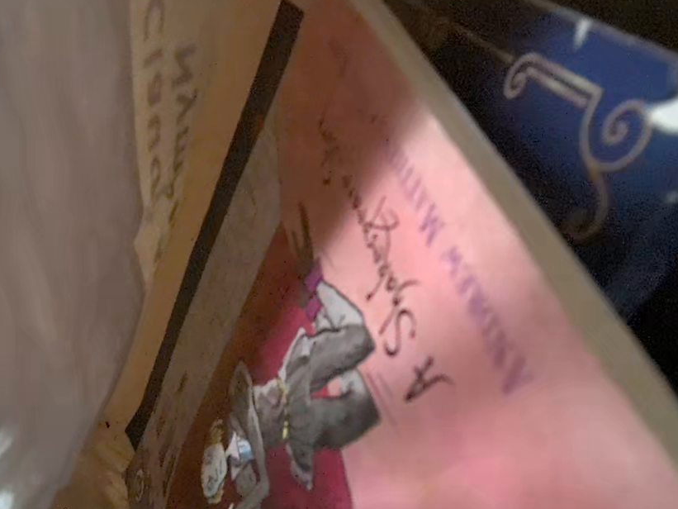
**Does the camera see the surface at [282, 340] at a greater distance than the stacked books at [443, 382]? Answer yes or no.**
yes

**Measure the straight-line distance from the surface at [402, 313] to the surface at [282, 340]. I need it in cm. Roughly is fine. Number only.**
4

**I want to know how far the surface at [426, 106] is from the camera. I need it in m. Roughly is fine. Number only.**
0.09

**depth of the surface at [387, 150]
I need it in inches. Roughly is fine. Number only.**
4

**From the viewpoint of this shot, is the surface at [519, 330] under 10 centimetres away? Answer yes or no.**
yes

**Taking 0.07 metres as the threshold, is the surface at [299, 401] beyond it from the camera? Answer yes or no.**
yes

